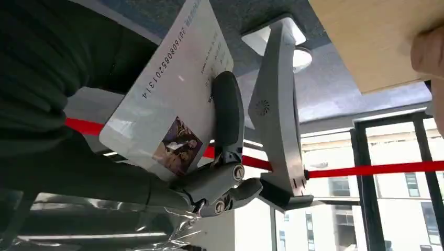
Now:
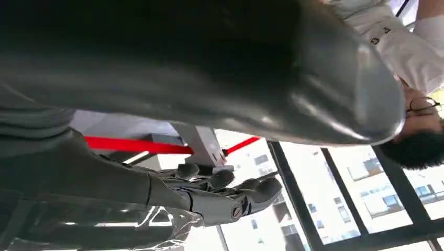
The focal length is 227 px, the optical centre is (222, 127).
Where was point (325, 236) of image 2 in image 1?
out of view
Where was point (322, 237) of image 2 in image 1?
out of view
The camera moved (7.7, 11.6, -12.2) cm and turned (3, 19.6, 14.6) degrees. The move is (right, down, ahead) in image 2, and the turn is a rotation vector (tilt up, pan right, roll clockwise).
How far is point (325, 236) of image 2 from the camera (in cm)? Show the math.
Same point in image 1: out of view, so can't triangulate
Depth by eye ~ 286.3 cm
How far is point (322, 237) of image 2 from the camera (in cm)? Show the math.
Same point in image 1: out of view, so can't triangulate
Depth by eye ~ 287.3 cm
